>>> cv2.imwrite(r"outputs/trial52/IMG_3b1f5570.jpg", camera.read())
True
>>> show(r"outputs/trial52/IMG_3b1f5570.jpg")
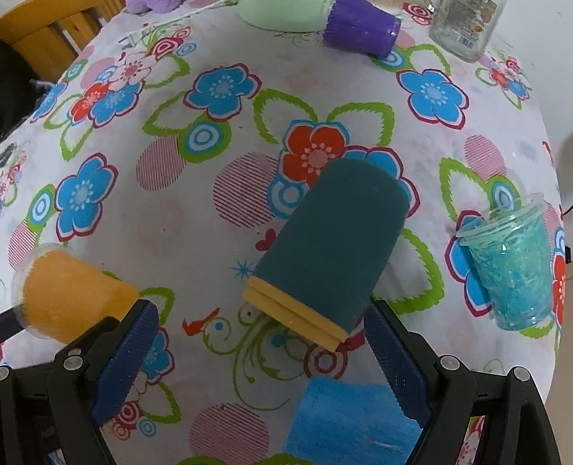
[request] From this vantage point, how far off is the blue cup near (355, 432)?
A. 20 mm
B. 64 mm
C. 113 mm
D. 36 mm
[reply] C
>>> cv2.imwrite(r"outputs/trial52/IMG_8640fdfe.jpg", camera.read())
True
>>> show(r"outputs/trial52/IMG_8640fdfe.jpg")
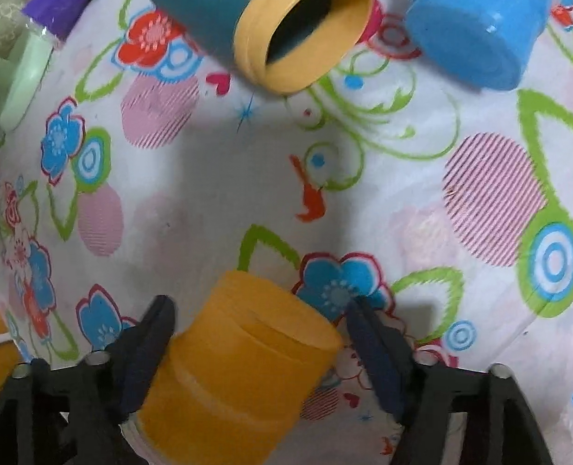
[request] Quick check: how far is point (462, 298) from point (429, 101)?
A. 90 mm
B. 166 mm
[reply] A
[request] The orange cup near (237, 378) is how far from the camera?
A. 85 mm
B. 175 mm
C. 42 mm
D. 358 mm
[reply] A
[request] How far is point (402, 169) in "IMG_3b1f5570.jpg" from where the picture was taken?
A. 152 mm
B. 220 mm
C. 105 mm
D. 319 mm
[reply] B
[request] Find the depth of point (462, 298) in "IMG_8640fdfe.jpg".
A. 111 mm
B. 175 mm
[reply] A
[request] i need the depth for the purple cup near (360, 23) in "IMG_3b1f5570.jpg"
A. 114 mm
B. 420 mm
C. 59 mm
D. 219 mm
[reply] D
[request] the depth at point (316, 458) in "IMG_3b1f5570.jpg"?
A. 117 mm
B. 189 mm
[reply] A
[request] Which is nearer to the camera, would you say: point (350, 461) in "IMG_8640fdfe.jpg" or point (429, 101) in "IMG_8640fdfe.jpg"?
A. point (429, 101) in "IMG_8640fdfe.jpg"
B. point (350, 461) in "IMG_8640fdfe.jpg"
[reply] A
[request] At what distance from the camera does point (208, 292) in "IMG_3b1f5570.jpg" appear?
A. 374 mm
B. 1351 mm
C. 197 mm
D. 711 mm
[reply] C
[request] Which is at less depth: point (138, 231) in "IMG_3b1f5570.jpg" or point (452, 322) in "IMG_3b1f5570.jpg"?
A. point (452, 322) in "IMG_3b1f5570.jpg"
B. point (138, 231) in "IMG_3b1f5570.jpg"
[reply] A
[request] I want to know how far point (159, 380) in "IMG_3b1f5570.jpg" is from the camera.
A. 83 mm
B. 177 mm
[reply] B
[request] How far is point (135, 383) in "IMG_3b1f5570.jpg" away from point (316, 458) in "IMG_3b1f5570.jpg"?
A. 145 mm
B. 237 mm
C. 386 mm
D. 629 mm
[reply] A
